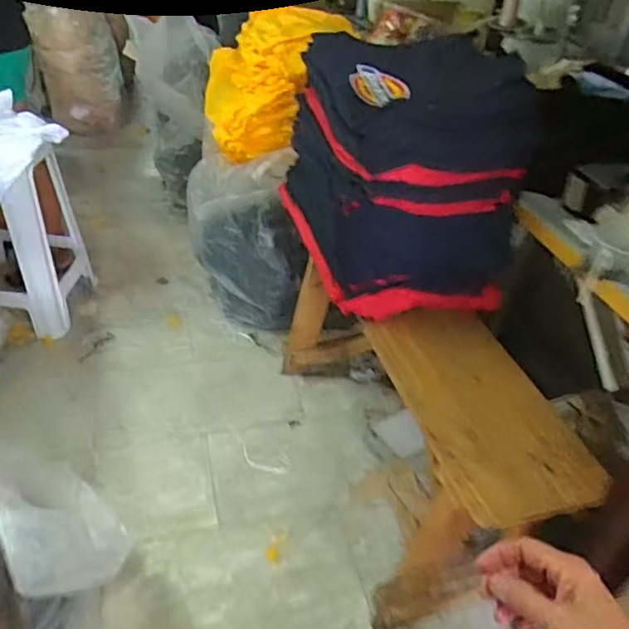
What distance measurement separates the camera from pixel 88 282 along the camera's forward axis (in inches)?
79.37

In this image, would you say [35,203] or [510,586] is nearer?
[510,586]

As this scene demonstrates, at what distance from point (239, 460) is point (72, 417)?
18.80 inches

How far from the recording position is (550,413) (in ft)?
3.65

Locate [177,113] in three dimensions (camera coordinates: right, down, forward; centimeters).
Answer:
(-60.8, -89.0, 254.3)

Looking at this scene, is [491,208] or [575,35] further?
[575,35]

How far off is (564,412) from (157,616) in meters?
1.02

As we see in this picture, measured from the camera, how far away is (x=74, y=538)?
1.00 metres

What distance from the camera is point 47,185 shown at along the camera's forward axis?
185.1 cm

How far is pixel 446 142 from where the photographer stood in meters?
1.18

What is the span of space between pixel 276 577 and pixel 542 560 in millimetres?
986

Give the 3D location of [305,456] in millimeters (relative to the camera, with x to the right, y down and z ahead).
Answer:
(-24, 397, 1605)

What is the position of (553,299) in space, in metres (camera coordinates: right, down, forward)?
(0.678, -0.041, 1.628)

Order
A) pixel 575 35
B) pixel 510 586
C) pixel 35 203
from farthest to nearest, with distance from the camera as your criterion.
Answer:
pixel 575 35 > pixel 35 203 > pixel 510 586

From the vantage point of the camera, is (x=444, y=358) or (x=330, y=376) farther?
(x=330, y=376)

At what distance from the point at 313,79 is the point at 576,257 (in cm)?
75.1

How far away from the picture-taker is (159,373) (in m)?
1.78

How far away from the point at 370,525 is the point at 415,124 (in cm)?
97.3

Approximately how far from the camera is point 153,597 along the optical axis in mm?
1234

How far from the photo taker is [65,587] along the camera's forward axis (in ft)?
3.19

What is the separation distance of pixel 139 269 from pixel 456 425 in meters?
1.37

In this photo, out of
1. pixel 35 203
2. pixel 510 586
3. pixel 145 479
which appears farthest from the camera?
pixel 35 203

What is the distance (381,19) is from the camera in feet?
5.70
